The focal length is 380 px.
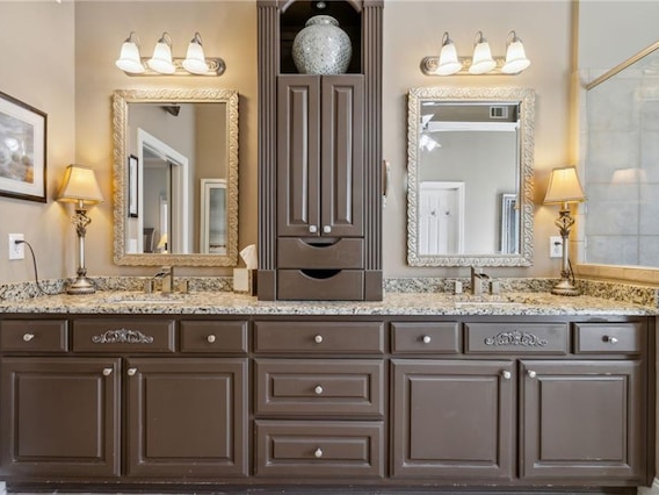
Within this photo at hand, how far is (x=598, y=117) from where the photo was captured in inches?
87.0

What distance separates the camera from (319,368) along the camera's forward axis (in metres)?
1.67

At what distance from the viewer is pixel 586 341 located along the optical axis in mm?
1645

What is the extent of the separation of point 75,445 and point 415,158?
221cm

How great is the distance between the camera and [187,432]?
65.7 inches

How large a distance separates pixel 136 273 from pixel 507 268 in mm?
2224

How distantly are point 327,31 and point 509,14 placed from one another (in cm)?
117

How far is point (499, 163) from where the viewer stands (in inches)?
87.7

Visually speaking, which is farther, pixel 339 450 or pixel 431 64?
pixel 431 64

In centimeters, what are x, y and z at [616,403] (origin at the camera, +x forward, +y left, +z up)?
(165, -125, -68)

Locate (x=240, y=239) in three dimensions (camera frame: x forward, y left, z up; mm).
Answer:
(2271, 532, 45)

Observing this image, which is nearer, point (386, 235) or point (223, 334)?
point (223, 334)

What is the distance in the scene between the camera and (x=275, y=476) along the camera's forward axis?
1685mm

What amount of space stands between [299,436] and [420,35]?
2275mm

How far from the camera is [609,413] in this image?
5.41 ft

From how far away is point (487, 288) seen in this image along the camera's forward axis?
2.17 meters

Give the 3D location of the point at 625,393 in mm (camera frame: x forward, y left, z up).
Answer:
(1649, -1294, -636)

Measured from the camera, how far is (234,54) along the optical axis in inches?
89.7

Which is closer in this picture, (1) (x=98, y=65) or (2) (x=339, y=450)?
(2) (x=339, y=450)

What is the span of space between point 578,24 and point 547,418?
2.18m

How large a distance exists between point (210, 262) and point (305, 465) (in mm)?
1210
